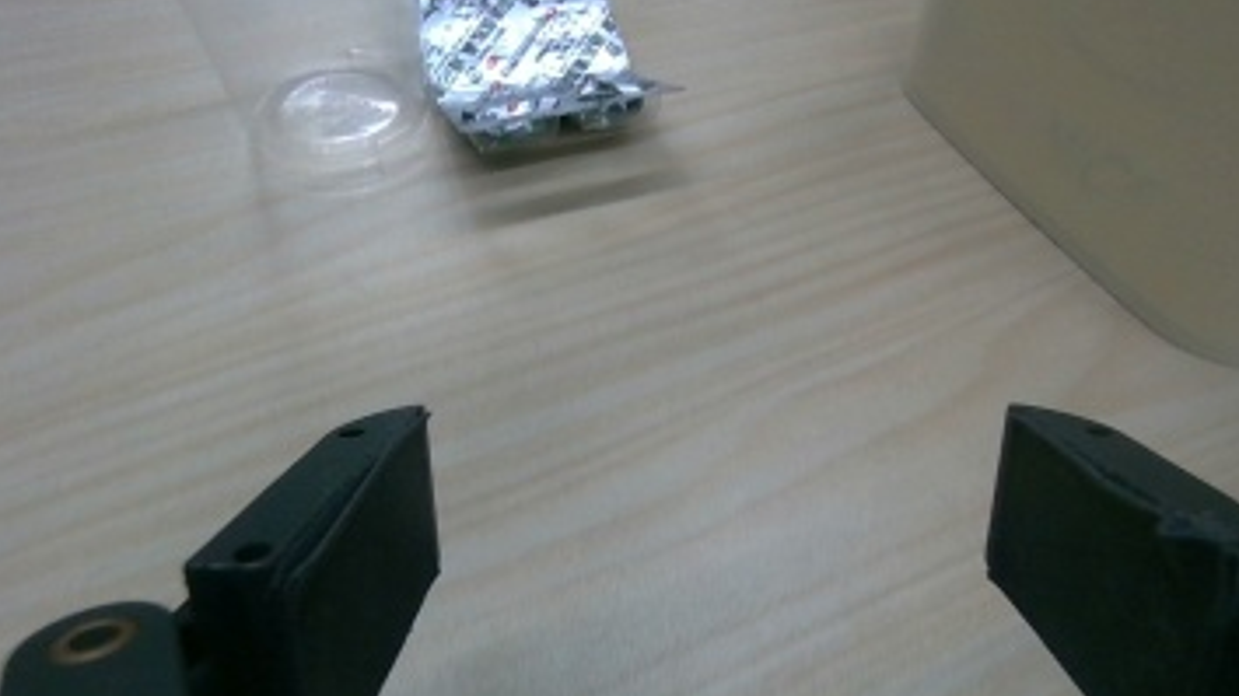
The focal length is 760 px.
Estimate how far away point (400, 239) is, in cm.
18.4
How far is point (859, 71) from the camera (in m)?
0.242
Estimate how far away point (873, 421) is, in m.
0.164
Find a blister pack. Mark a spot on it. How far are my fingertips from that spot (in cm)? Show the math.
Where the fingertips would meet: pixel (726, 442), depth ~ 11.2 cm
Blister pack: pixel (530, 64), depth ~ 20.6 cm
Forward = object depth - fingertip depth = 20.6 - 11.2 = 9.4 cm
Right of the fingertips ~ -4.4 cm
Down from the fingertips ~ -9.7 cm
Distance = sqrt(forward**2 + right**2 + down**2) = sqrt(9.4**2 + (-4.4)**2 + (-9.7)**2) = 14.2 cm
